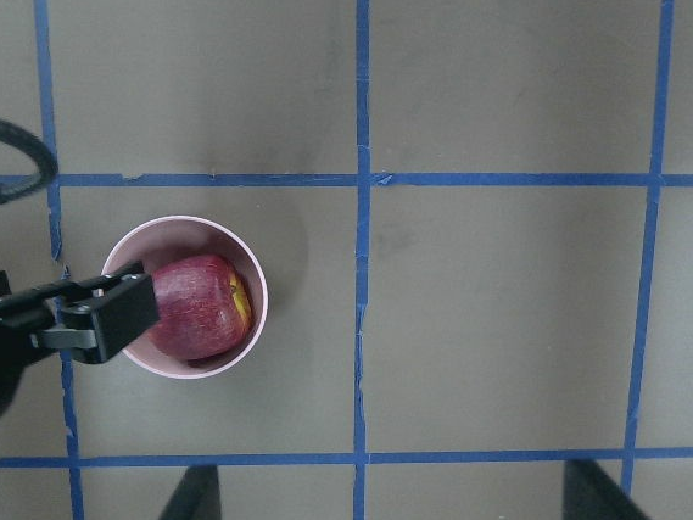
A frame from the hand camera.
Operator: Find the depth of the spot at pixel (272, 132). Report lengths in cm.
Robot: 44.1 cm
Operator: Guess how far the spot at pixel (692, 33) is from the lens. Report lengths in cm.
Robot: 44.0 cm
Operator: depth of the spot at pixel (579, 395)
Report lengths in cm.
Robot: 48.0 cm
